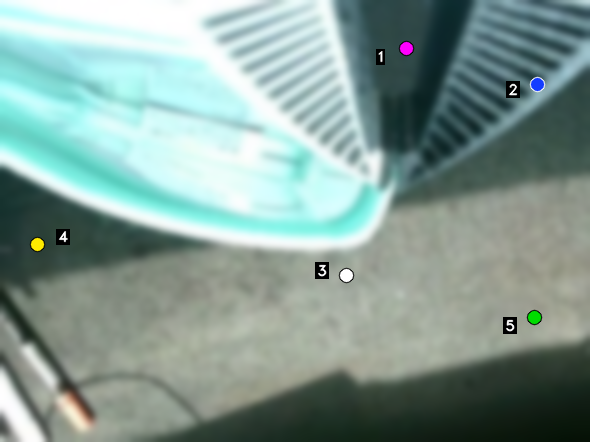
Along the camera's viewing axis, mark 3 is 0.273 m out.
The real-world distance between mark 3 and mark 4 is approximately 0.139 m.
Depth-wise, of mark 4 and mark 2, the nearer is mark 2.
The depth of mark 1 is 0.260 m.
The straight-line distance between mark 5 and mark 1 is 0.133 m.
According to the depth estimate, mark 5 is 0.265 m from the camera.
